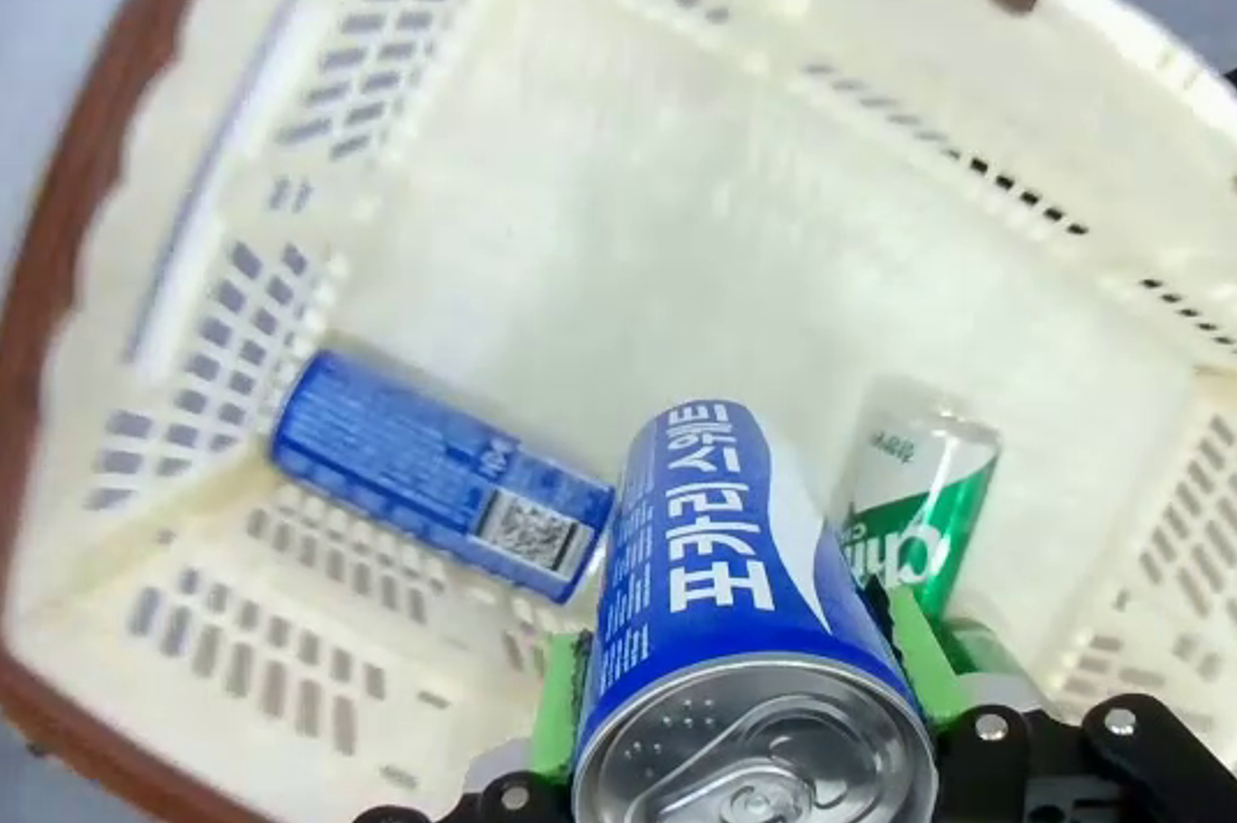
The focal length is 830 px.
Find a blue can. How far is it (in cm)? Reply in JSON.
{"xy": [364, 438], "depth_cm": 28.7}
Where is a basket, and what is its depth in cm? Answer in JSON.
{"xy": [611, 137], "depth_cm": 31.8}
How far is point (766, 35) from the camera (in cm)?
25.4
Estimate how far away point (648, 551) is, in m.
0.139
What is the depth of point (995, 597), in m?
0.372
